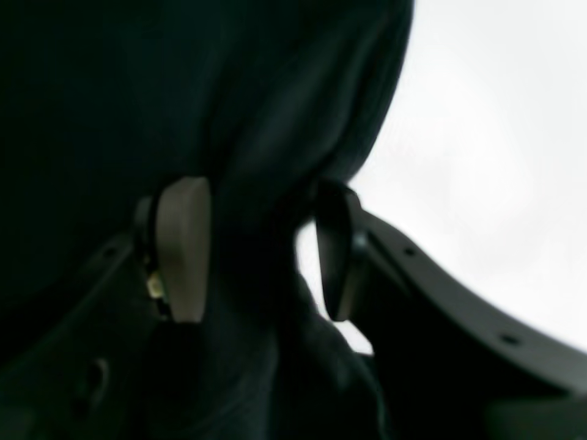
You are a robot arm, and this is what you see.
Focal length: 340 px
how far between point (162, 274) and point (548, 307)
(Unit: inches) 6.4 inches.
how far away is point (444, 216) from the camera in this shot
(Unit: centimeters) 15.0 centimeters.
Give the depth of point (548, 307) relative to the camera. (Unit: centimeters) 15.6 centimeters.
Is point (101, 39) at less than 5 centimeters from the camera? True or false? False.
